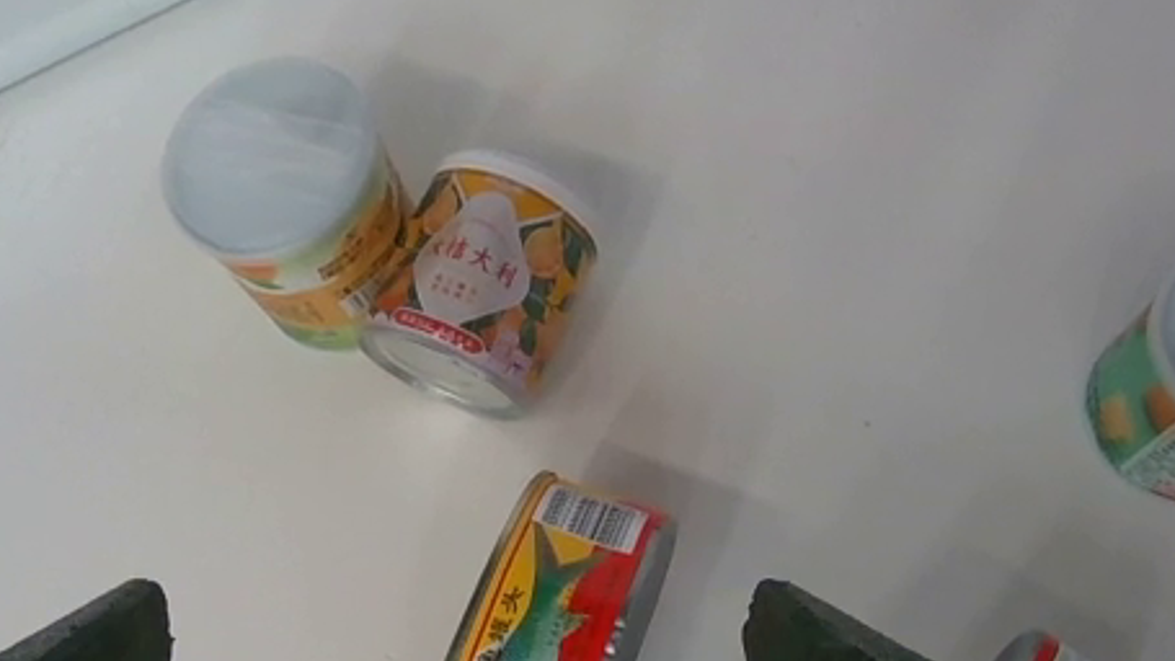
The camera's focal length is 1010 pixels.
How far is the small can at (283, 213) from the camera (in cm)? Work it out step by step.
Real size ≈ 6.8 cm
Edges: (227, 270), (373, 124)
Apparent size = √((373 − 227)² + (270 − 124)²) = 206 px
Distance = focal length × real size / apparent size = 1010 × 6.8 / 206 = 33.3 cm
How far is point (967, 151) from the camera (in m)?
0.369
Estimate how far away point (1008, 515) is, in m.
0.332
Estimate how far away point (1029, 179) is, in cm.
36.1
